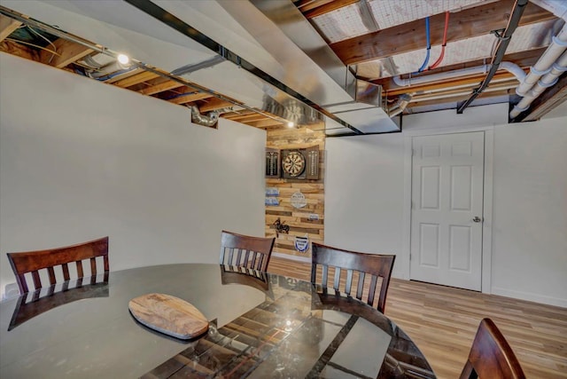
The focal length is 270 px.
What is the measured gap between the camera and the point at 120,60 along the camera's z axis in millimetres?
2119

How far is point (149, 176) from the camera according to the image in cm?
320

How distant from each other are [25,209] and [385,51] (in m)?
3.23

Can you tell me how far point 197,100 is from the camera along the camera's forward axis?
3674 mm

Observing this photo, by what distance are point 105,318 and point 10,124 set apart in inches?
82.4

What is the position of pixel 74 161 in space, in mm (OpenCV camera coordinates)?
(-1991, -262, 2572)

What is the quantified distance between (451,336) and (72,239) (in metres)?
3.63

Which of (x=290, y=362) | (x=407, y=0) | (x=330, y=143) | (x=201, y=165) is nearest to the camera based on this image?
(x=290, y=362)

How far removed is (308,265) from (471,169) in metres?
2.74

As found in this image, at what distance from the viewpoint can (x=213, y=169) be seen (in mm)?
4004

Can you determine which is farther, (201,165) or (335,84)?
(201,165)

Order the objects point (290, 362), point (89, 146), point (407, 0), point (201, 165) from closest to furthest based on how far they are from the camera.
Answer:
1. point (290, 362)
2. point (407, 0)
3. point (89, 146)
4. point (201, 165)

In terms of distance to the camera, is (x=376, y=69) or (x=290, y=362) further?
(x=376, y=69)

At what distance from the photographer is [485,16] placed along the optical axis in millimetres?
1693

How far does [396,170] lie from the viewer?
13.0 ft

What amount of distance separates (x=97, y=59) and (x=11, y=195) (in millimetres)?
1336

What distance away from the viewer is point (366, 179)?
4.21m

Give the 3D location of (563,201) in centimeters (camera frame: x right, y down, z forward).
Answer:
(319, 13, 306)

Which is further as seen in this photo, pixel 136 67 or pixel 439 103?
pixel 439 103

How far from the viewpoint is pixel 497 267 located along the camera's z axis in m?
3.37

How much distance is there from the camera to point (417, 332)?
2.49m

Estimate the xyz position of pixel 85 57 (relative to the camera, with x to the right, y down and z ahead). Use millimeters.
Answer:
(-1686, -1124, 2295)

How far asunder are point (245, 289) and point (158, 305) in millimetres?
469
